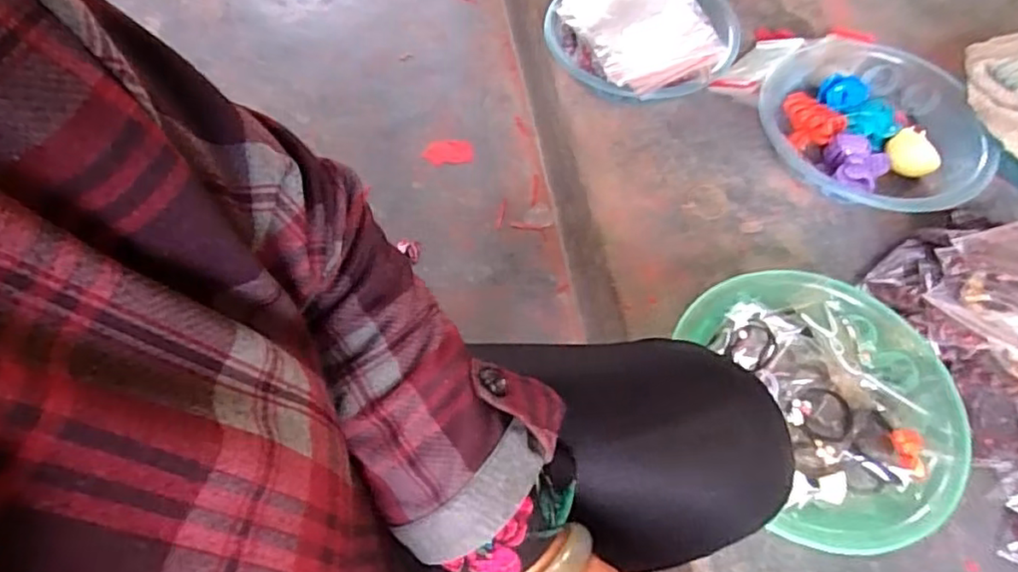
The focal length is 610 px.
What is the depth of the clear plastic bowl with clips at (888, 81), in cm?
71.4
